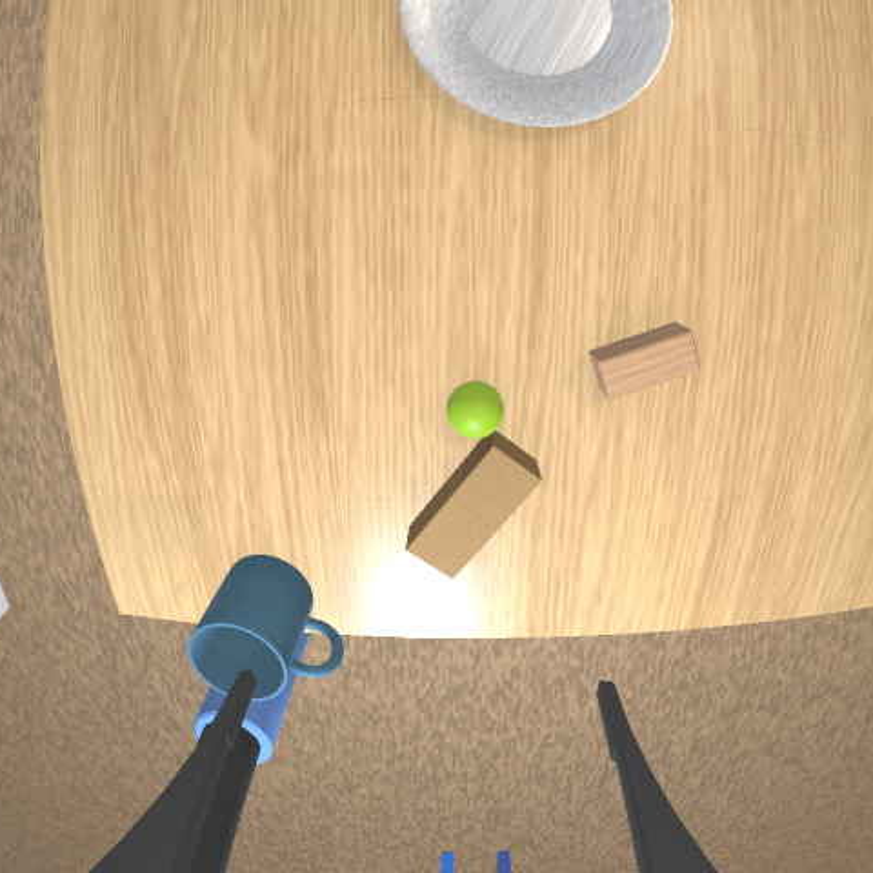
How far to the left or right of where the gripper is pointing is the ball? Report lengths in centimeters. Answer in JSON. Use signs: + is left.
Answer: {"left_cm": -1.6}
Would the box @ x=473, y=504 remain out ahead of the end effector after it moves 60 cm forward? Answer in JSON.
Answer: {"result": false}
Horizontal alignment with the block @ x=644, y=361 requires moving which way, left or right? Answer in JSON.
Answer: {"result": "right"}
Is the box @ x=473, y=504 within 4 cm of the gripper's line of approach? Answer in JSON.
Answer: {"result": false}
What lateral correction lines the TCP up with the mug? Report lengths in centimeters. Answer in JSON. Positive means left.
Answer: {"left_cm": 13.8}
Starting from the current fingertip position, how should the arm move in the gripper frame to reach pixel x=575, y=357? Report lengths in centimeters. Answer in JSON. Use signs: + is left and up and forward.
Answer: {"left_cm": -8.7, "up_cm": 0.2, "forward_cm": 30.1}
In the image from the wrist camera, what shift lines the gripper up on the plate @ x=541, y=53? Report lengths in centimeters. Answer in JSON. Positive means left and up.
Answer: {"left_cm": -5.9, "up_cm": 21.6}
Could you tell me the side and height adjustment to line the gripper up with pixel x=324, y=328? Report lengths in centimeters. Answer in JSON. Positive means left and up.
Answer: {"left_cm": 9.1, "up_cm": 2.4}
